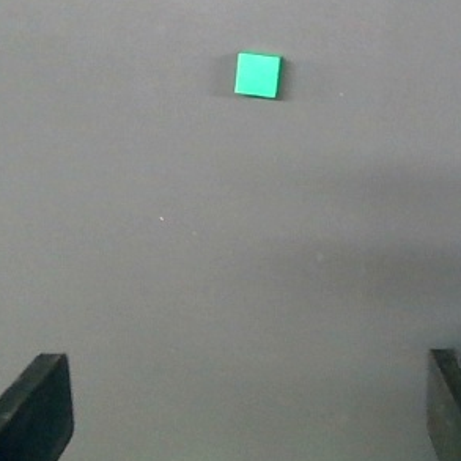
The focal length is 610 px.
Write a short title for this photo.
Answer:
Green block on a grey surface
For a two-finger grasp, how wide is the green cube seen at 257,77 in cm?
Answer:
4.0 cm
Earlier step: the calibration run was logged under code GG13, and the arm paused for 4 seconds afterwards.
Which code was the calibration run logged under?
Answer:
The calibration run was logged under code GG13.
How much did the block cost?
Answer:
The photo can't show its price.
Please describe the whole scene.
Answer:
A small green block sits on a plain grey surface, near the top of the view. Two dark gripper fingers show at the lower left and lower right corners, spread wide apart. A few tiny pale specks are scattered on the surface, and nothing is being held.
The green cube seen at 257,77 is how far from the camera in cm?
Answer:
53.0 cm
